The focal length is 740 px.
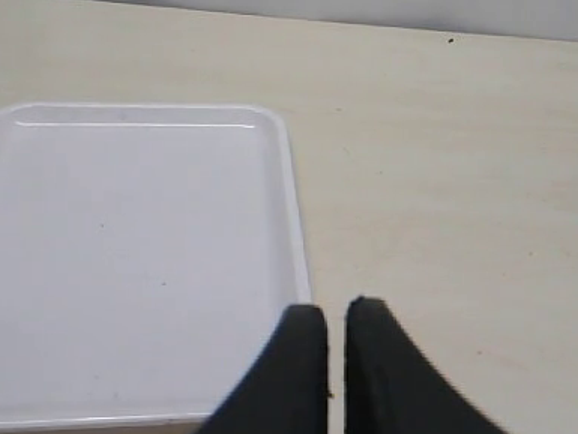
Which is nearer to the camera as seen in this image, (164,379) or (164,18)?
(164,379)

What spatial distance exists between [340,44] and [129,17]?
0.192 m

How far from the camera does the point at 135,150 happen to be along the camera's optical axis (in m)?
0.496

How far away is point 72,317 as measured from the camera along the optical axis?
14.77 inches

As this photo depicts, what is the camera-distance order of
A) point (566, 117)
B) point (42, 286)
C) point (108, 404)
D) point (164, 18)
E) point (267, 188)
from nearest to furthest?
point (108, 404) < point (42, 286) < point (267, 188) < point (566, 117) < point (164, 18)

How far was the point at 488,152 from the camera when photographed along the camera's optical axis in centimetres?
52.2

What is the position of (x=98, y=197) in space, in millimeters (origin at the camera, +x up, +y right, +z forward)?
(12, -116, 454)

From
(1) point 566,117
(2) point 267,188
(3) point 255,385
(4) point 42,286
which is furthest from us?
(1) point 566,117

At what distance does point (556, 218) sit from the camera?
1.525ft

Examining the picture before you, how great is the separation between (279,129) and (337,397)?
1.306ft

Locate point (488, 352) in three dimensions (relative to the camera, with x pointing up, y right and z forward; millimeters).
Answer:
(-68, 100, 374)

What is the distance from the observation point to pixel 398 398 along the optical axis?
0.275 ft

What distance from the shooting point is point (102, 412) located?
1.079ft

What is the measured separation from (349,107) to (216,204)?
0.525ft

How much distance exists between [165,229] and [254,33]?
285 millimetres

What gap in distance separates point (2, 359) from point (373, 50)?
16.38 inches

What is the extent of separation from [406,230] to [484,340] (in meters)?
0.091

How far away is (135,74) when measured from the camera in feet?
1.913

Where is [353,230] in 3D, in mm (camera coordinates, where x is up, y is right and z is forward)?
(-8, 39, 444)

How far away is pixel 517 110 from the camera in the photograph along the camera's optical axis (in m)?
0.574

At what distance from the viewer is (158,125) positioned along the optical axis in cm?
52.4

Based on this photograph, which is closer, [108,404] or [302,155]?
[108,404]

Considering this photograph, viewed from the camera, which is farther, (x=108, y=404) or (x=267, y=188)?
(x=267, y=188)
